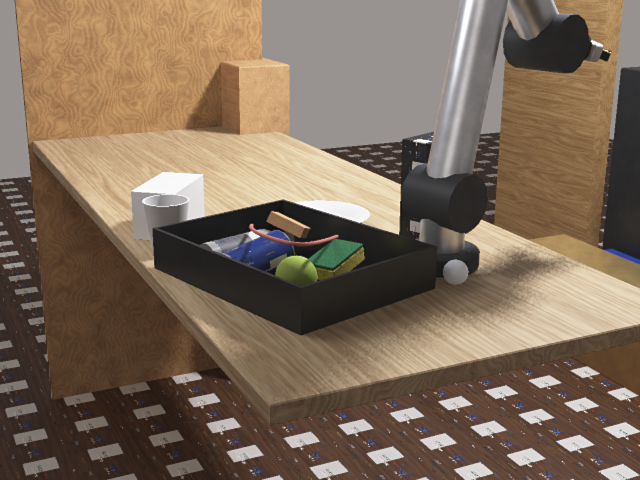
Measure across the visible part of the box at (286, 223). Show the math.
Physical span ≈ 7.8 cm
Edge pixels: (269, 215), (307, 234)
Apparent span = √((307 − 269)² + (234 − 215)²) = 42 px
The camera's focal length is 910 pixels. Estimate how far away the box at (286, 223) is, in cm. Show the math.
Distance from the camera = focal length × physical span / apparent span = 910 × 7.8 / 42 = 169.0 cm
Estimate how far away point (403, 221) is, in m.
1.746
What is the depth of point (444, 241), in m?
1.595
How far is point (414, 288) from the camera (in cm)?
149.9
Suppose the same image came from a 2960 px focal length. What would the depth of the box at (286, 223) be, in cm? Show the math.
Distance from the camera = focal length × physical span / apparent span = 2960 × 7.8 / 42 = 549.7 cm
